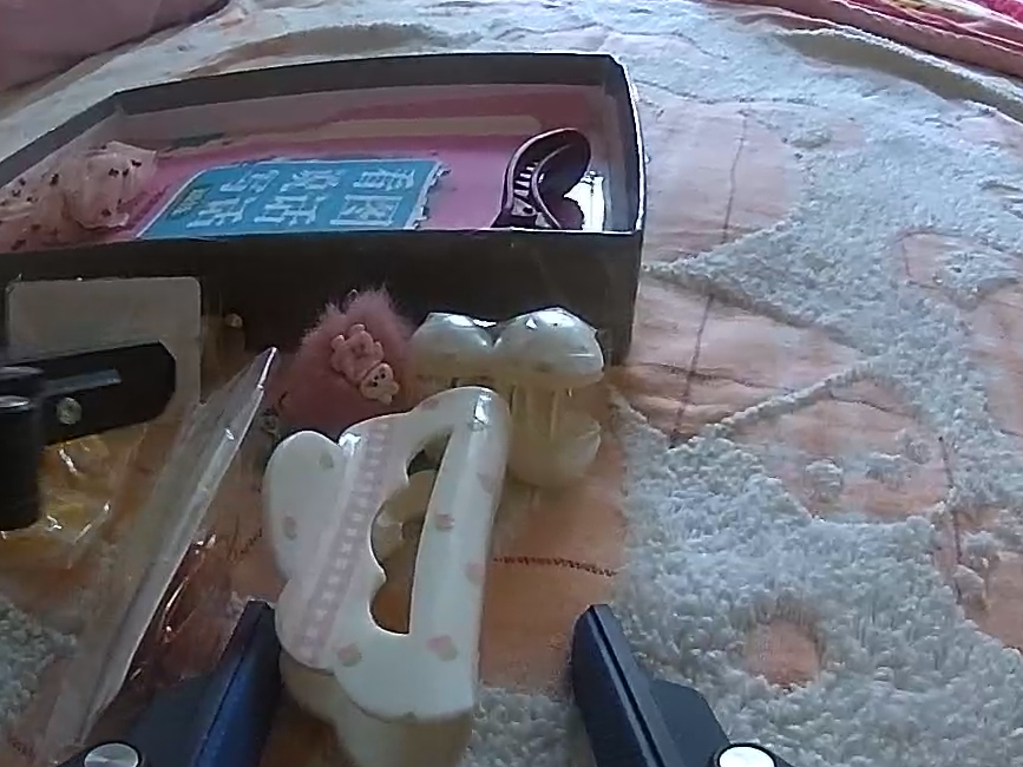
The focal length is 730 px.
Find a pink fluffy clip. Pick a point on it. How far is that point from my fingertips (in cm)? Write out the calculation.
Where the fingertips would meet: at (432, 644), depth: about 12.9 cm
Pink fluffy clip: at (346, 374), depth: about 15.7 cm
Forward = object depth - fingertip depth = 15.7 - 12.9 = 2.8 cm
Right of the fingertips: about -1.8 cm
Down from the fingertips: about -5.2 cm
Total distance = sqrt(forward^2 + right^2 + down^2) = sqrt(2.8^2 + (-1.8)^2 + (-5.2)^2) = 6.2 cm
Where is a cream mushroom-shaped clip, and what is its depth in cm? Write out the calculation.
Location: (549, 358)
Edge pixels: (547, 308), (547, 486)
Apparent size = 486 - 308 = 178 px
Physical size: about 3.8 cm
Depth = focal length * physical size / apparent size = 730 * 3.8 / 178 = 15.6 cm
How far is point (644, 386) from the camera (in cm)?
18.8
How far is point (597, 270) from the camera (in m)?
0.17
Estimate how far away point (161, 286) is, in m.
0.19
